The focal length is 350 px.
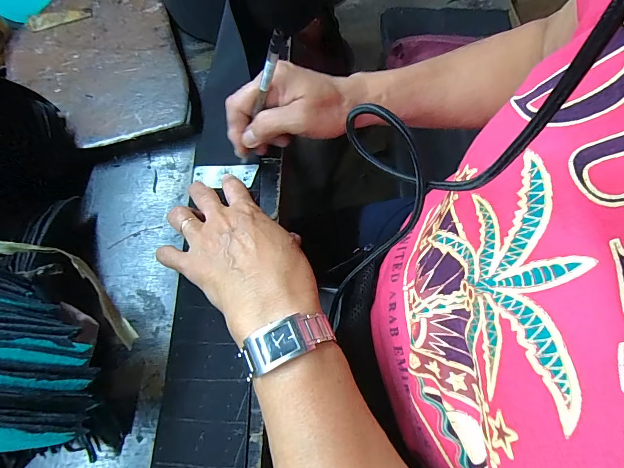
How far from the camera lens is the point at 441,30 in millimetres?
788

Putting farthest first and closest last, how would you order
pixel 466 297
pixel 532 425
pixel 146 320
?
pixel 146 320 > pixel 466 297 > pixel 532 425

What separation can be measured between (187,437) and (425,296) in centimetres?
19.3

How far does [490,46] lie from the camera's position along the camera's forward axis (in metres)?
0.317

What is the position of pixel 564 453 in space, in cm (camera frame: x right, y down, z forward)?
(9.0, 7.8, 12.4)

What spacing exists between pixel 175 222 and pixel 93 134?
0.155 metres

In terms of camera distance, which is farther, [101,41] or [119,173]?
[101,41]

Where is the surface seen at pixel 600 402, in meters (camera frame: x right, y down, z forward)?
(0.096, 0.056, 0.116)

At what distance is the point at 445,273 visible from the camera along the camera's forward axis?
0.209 metres

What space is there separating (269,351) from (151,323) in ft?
0.486

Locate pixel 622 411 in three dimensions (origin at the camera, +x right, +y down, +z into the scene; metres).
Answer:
(0.099, 0.056, 0.111)

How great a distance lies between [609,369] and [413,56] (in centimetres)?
67.1

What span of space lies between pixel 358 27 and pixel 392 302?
5.031 ft

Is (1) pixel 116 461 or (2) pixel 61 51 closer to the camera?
(1) pixel 116 461

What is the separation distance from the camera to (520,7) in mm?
1216

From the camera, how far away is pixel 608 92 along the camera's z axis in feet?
0.490

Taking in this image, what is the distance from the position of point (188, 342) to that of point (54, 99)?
28.5 centimetres

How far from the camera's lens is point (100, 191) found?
33.4 centimetres

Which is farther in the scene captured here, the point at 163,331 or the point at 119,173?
the point at 119,173

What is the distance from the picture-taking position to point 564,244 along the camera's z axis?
0.491 feet

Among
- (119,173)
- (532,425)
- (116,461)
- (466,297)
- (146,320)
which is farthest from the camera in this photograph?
(119,173)

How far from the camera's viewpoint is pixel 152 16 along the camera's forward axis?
0.408 metres

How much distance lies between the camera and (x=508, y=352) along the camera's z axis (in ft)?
0.493
